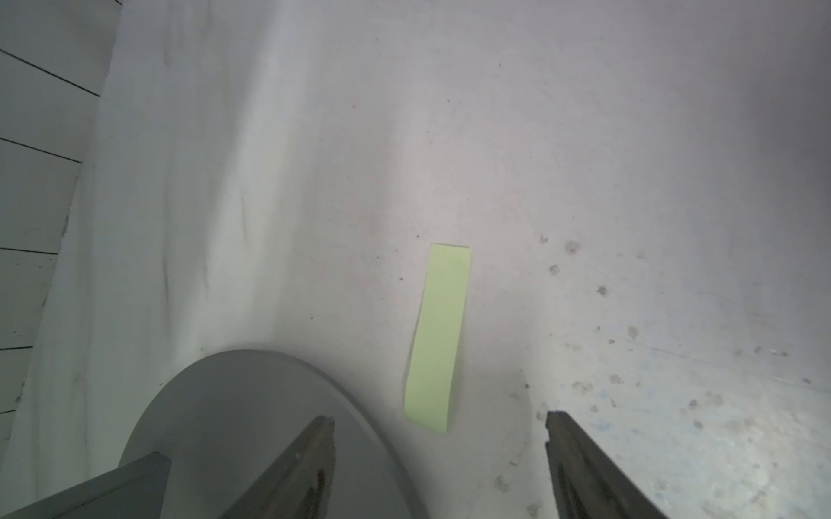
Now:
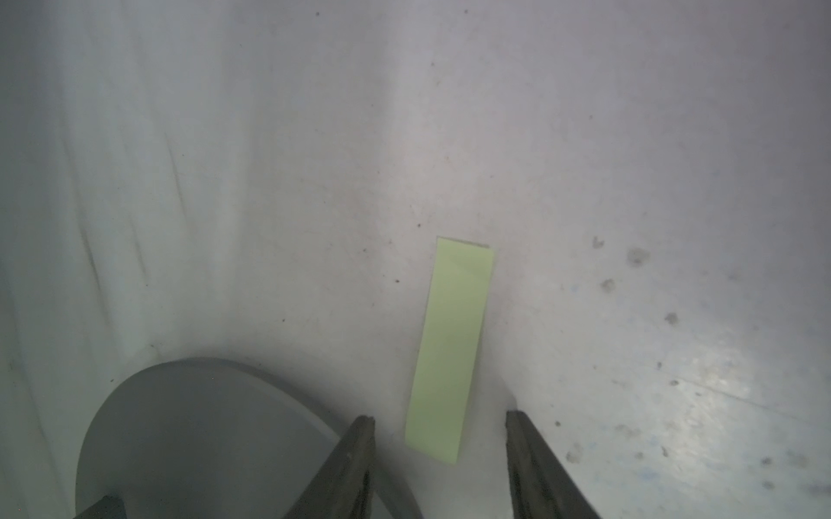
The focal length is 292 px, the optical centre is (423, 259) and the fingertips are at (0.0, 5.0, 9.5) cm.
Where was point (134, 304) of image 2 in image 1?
[193, 314]
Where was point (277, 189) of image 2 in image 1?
[316, 218]
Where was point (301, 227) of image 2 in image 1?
[331, 244]
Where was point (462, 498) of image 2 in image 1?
[453, 466]
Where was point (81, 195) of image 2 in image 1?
[169, 233]
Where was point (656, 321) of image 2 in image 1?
[591, 293]
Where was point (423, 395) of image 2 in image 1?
[418, 372]
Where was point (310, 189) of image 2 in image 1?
[340, 216]
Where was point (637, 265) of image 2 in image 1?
[572, 253]
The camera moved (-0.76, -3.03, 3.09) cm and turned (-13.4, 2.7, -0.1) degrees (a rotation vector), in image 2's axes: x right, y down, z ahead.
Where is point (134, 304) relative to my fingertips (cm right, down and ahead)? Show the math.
Same point in image 1: (193, 314)
Lens distortion: small
With the camera's turn undone = (193, 314) rotated by (13.4, -2.7, 0.1) degrees = (174, 245)
Parallax in y = 245 - 304 = -59 px
Pixels from centre = 245 - 259 = -14 px
Depth = (focal length · move down - pixels from centre · move ahead) / parallax = (292 · (-3.03) - (-14) · 3.09) / (-59) = (-884.76 - (-43.26)) / (-59) = -841.5 / (-59) = 14.3 cm
Right of the camera = (x - centre x) · depth / focal length = (134 - 423) · 14.3 / 292 = -14.2 cm
Down from the camera = (y - centre y) · depth / focal length = (304 - 259) · 14.3 / 292 = 2.2 cm
Offset = (right, down, depth) - fingertips = (-14.2, 2.2, 14.3) - (0.0, 5.0, 9.5) = (-14.2, -2.8, 4.8) cm
Would the fingertips close on that exact spot? no
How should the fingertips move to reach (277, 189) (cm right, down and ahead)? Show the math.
Same point in image 1: (316, 218)
Lens distortion: small
With the camera's turn undone = (316, 218) rotated by (13.4, -2.7, 0.1) degrees = (293, 143)
Parallax in y = 143 - 189 = -46 px
Pixels from centre = 143 - 259 = -116 px
Depth = (focal length · move down - pixels from centre · move ahead) / parallax = (292 · (-3.03) - (-116) · 3.09) / (-46) = (-884.76 - (-358.44)) / (-46) = -526.32 / (-46) = 11.4 cm
Right of the camera ≈ -5.7 cm
Down from the camera ≈ -2.6 cm
Offset = (right, down, depth) - fingertips = (-5.7, -2.6, 11.4) - (0.0, 5.0, 9.5) = (-5.7, -7.6, 1.9) cm
Would the fingertips close on that exact spot? no
